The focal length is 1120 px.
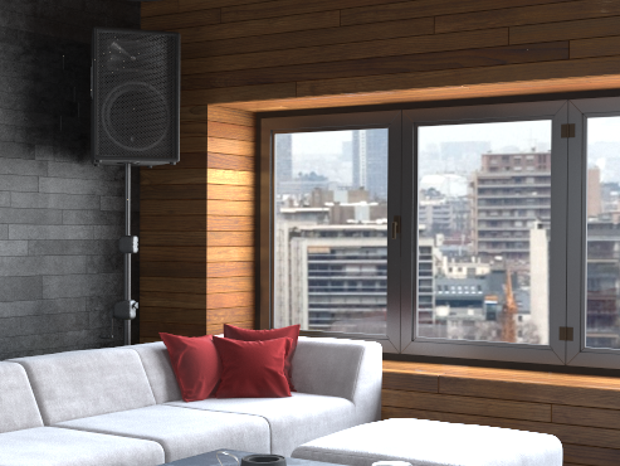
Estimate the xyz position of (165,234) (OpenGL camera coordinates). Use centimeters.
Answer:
(-84, -1, -649)

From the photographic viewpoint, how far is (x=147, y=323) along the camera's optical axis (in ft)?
21.5

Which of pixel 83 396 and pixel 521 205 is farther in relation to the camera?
pixel 521 205

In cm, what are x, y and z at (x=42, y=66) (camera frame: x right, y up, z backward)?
(-142, 88, -597)

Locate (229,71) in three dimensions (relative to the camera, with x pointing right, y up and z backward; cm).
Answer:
(-45, 90, -624)

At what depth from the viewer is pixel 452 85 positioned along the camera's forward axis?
5474 millimetres

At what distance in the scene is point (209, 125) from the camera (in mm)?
6333

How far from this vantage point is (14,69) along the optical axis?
5.81m

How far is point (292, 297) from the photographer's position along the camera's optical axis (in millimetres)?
6566

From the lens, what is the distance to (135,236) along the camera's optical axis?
603cm

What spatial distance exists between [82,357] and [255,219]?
1.96 metres

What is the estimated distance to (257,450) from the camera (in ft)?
15.6

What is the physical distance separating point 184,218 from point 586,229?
227 centimetres

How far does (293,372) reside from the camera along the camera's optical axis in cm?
564

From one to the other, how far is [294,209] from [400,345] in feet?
3.43

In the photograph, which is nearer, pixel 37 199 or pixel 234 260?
pixel 37 199

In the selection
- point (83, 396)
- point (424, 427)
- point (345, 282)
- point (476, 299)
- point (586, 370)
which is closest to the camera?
point (424, 427)

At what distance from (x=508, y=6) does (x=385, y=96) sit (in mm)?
862

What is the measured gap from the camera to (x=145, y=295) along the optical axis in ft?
21.6

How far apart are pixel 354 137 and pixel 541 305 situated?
145cm

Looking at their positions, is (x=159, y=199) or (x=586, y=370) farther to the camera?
(x=159, y=199)

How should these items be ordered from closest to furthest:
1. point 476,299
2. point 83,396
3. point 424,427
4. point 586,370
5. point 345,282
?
point 424,427, point 83,396, point 586,370, point 476,299, point 345,282

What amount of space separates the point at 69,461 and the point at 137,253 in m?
2.78
